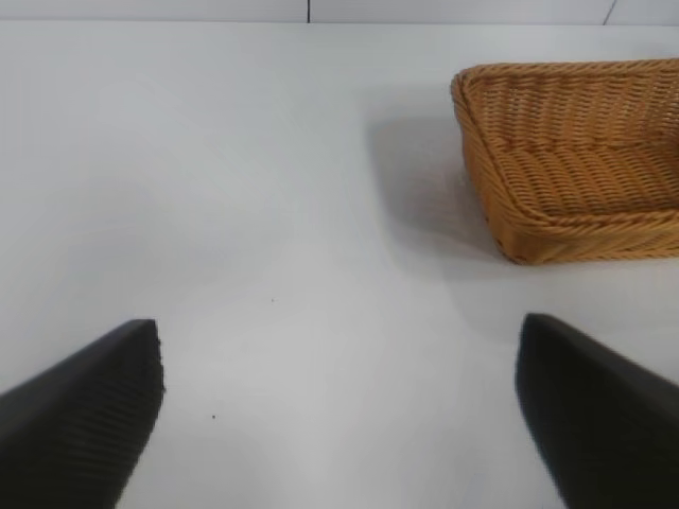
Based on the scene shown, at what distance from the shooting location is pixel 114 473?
9.5 cm

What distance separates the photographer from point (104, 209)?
1.547 ft

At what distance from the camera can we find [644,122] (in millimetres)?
537

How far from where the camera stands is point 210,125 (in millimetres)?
547

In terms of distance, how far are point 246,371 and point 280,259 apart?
10.1 cm

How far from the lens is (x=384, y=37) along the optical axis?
26.25 inches

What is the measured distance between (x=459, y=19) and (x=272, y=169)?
1.141 feet

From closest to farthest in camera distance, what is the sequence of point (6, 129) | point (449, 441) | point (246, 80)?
1. point (449, 441)
2. point (6, 129)
3. point (246, 80)

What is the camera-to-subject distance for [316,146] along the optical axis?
21.21 inches

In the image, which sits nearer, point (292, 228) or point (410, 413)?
point (410, 413)

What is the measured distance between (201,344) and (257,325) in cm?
4.2

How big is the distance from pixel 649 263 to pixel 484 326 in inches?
6.61

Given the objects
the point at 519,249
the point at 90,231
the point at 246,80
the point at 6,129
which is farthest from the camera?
the point at 246,80

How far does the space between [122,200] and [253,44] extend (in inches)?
10.45

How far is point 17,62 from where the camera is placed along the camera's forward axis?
1.928ft

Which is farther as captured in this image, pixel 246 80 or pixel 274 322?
pixel 246 80

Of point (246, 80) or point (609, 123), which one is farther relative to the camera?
point (246, 80)

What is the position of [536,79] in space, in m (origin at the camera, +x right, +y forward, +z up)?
(0.170, 0.493, 0.144)

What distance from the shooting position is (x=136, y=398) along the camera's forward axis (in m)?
0.102

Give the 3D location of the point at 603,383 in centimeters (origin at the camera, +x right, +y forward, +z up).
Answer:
(4.1, 8.9, -2.3)

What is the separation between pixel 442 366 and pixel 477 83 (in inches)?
9.88

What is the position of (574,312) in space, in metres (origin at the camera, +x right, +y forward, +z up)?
(0.181, 0.438, -0.057)

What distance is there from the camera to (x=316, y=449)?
1.174 feet
